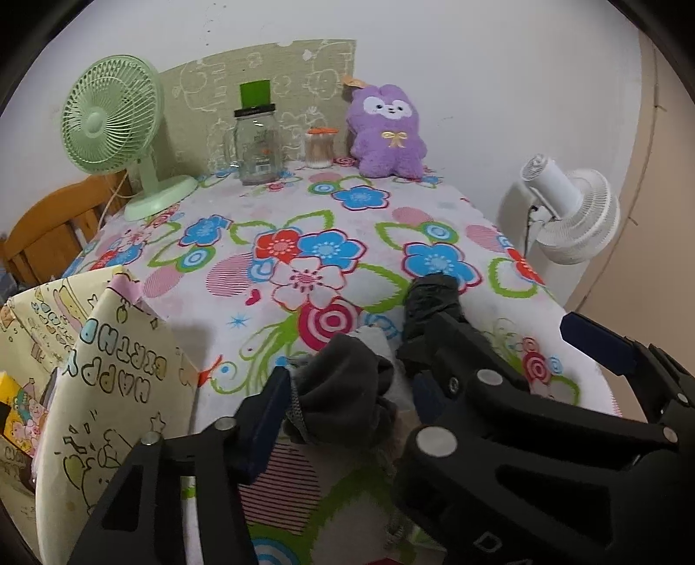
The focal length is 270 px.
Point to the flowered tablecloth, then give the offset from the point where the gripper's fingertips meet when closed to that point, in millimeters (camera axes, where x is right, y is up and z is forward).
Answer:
(304, 243), offset (-48, 98, 141)

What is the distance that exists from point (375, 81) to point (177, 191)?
1.476 feet

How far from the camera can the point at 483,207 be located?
2.145 ft

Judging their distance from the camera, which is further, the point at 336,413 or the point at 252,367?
the point at 252,367

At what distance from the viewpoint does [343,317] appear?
0.201m

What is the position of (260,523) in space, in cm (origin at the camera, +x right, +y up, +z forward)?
(-4.7, -11.5, 9.9)

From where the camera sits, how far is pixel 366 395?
0.114 metres

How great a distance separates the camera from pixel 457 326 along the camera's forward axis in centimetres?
9.2

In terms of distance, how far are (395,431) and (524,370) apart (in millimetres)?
115

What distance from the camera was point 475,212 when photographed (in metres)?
0.347

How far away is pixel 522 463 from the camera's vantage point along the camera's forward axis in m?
0.041

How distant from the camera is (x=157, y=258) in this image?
0.859 feet

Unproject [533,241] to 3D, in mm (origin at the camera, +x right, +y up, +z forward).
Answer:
(473, 161, 558)

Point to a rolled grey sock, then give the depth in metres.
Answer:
(343,391), 0.115 metres

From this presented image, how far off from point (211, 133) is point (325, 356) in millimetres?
574

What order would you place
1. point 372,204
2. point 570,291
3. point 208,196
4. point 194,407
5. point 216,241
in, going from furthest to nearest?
1. point 570,291
2. point 208,196
3. point 372,204
4. point 216,241
5. point 194,407

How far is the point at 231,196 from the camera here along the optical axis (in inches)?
14.91

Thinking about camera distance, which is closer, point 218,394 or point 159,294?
point 218,394

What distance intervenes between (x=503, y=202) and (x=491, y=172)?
0.111 meters
